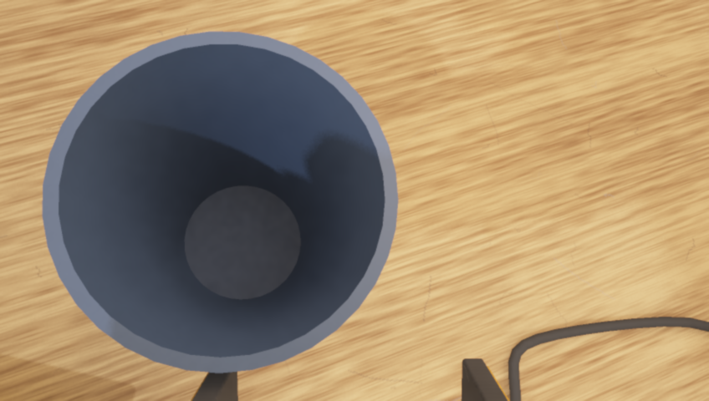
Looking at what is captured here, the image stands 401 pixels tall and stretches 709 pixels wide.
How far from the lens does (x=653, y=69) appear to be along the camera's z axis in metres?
0.267

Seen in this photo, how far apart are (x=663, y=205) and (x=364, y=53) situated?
15.5 cm

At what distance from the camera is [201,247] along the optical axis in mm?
213

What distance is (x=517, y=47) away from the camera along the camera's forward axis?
256 millimetres

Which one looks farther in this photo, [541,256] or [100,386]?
[541,256]

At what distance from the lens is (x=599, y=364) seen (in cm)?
23.6

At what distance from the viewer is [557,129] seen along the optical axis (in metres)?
0.252

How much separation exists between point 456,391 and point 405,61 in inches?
5.62

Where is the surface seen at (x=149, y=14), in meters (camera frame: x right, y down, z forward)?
(-0.086, -0.078, 0.229)

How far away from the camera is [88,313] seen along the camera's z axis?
106 millimetres

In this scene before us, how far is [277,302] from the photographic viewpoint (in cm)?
17.5

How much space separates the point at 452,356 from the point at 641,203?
0.375 ft

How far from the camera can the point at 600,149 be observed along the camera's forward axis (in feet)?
0.834

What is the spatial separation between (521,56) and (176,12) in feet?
0.507

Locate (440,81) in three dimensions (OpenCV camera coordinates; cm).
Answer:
(3.8, -5.3, 24.6)

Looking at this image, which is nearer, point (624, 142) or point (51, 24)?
point (51, 24)

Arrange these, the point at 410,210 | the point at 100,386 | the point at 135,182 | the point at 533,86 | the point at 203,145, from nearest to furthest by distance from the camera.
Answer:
the point at 135,182, the point at 203,145, the point at 100,386, the point at 410,210, the point at 533,86
